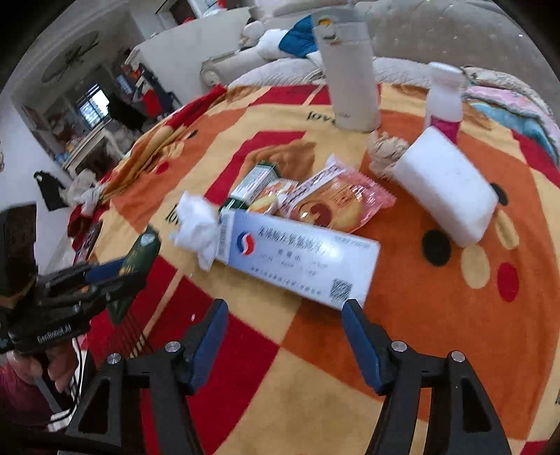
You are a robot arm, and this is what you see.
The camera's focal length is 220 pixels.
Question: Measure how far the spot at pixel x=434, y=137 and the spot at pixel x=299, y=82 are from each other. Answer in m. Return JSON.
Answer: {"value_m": 1.039}

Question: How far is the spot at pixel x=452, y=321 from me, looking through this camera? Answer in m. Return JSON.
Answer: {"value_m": 0.109}

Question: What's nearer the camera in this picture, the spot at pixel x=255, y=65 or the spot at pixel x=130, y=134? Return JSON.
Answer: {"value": "spot at pixel x=255, y=65"}

